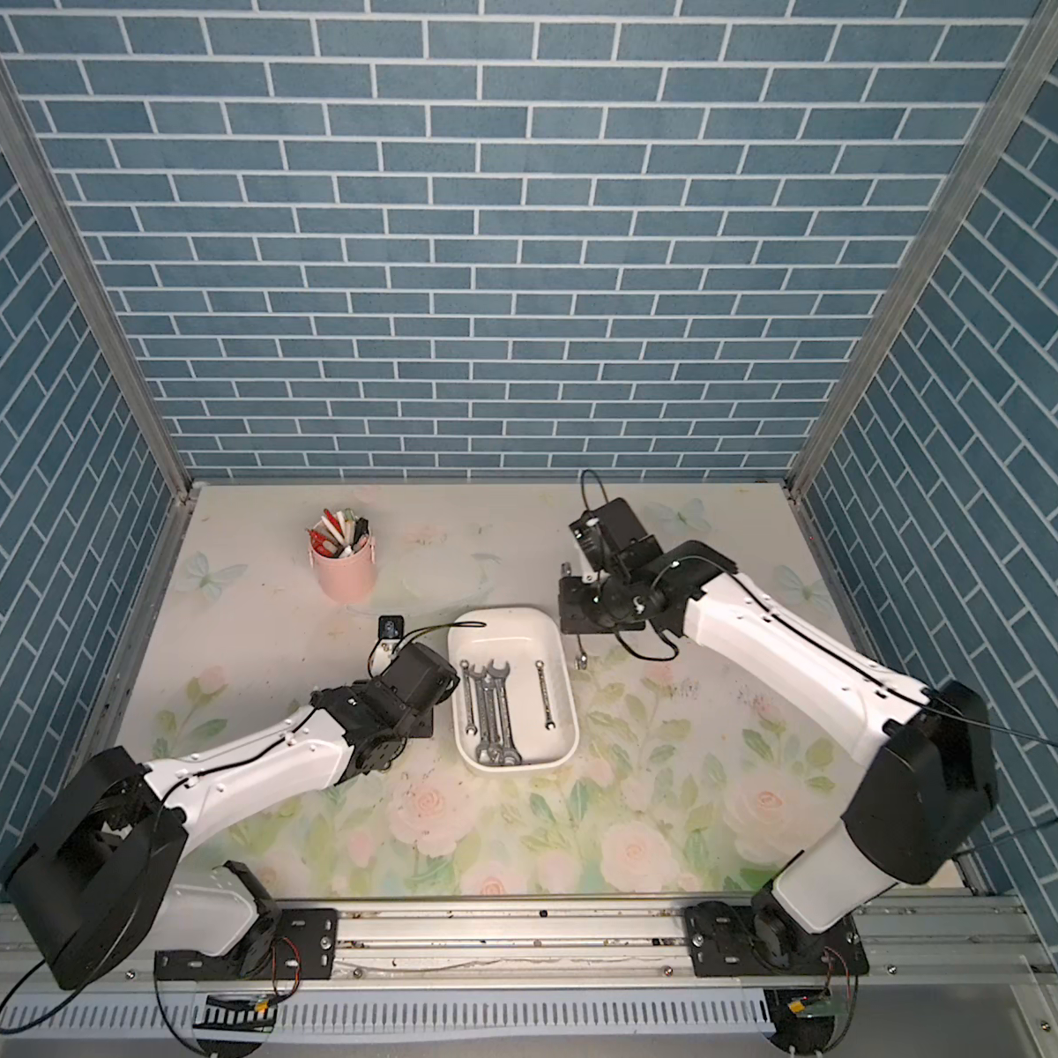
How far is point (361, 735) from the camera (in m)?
0.60
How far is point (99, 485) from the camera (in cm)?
100.0
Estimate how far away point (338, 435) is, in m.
1.19
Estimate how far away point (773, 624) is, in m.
0.53
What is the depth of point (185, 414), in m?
1.15
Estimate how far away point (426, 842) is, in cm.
82.7
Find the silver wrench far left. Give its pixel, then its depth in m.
(549, 722), 0.929 m
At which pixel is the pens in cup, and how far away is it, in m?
(341, 532), 1.031 m
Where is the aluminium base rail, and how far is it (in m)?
(520, 937), 0.766 m
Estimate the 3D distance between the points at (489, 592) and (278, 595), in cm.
34.9
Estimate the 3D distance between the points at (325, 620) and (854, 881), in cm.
76.3
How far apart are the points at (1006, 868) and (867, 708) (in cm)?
59.3
